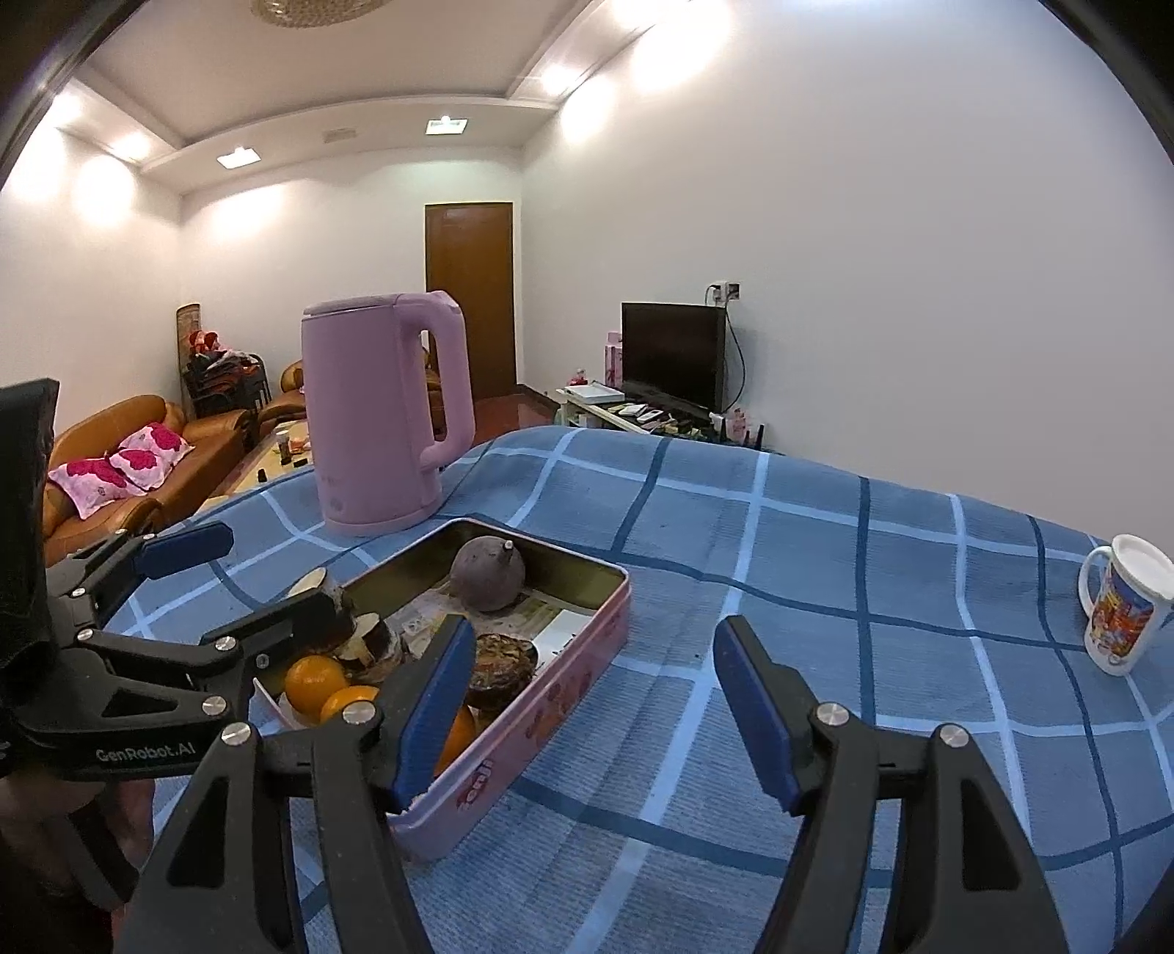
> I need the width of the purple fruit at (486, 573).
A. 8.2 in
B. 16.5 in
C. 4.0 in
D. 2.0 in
D. 2.0 in
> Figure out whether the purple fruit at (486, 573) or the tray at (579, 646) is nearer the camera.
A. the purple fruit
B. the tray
B. the tray
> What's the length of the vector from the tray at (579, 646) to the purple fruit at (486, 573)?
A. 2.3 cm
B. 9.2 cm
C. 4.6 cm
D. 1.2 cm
B. 9.2 cm
